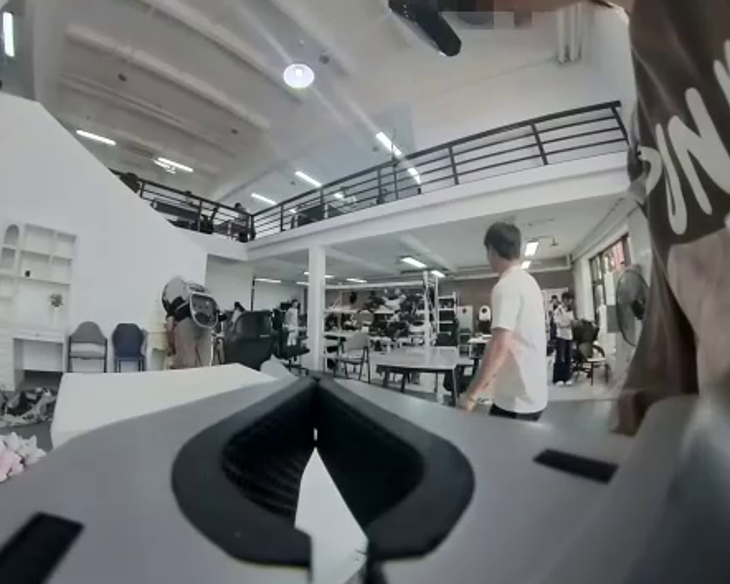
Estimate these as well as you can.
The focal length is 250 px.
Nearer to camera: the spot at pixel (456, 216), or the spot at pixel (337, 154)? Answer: The spot at pixel (456, 216)
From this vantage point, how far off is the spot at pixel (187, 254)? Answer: About 11.1 ft
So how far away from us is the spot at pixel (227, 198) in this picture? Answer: About 24.4 ft
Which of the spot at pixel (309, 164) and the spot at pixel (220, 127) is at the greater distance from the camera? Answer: The spot at pixel (309, 164)
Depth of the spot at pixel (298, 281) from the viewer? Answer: About 26.9 ft
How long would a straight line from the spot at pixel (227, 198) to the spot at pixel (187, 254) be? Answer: About 17.1 ft
